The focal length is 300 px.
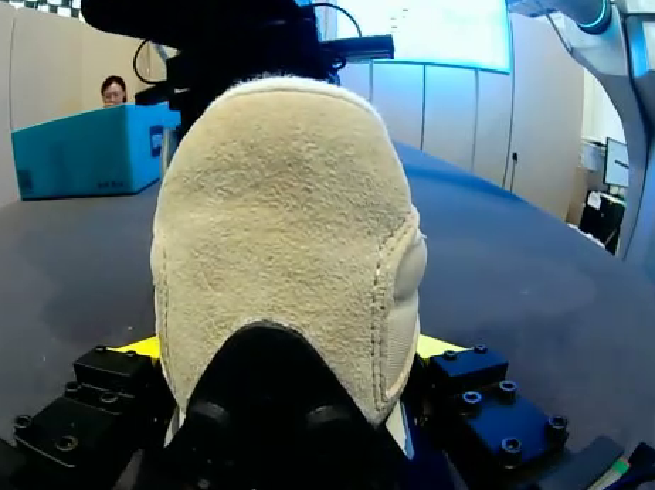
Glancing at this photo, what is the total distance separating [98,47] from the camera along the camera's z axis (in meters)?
1.528

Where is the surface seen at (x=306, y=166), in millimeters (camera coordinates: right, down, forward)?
(-5, -19, 69)

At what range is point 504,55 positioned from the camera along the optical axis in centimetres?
118.4

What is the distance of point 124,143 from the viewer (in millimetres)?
346

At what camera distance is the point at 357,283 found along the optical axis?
72 mm

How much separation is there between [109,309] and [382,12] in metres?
1.905

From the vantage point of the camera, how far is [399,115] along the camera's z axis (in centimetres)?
205.7

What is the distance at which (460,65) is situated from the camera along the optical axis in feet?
4.387

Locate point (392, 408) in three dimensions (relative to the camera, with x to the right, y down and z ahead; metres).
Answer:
(0.021, 0.050, 0.080)

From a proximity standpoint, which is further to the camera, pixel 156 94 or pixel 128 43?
pixel 128 43

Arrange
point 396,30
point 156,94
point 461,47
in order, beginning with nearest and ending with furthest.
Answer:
1. point 156,94
2. point 461,47
3. point 396,30

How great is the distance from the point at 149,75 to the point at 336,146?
3075 millimetres

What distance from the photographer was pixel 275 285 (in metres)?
0.069

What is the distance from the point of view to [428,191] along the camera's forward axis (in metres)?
0.445

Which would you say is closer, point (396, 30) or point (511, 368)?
point (511, 368)

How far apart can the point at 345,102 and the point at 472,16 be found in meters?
1.809

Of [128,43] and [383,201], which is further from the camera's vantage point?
[128,43]

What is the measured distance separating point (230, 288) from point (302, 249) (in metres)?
0.020

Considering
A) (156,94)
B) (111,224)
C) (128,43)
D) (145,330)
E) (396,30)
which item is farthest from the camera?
(128,43)

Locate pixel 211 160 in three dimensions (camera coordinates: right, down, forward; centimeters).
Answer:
(-2.8, -2.1, 6.7)

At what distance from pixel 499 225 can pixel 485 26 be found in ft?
5.140

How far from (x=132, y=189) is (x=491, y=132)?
8.011ft

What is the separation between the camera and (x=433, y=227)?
31.3 cm
